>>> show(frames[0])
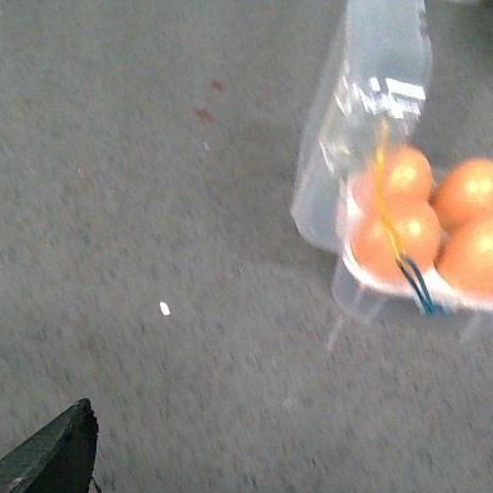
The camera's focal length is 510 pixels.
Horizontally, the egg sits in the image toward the right.
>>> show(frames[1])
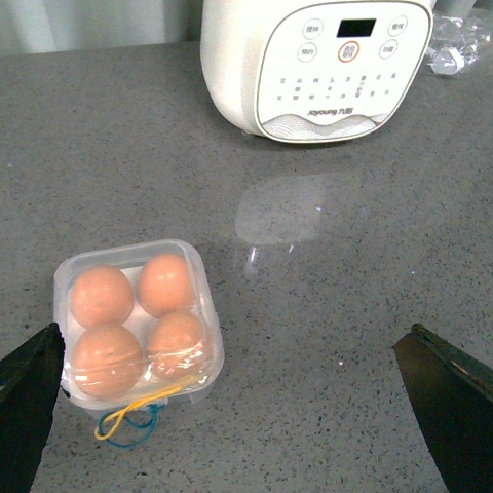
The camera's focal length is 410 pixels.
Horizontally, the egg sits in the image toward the left.
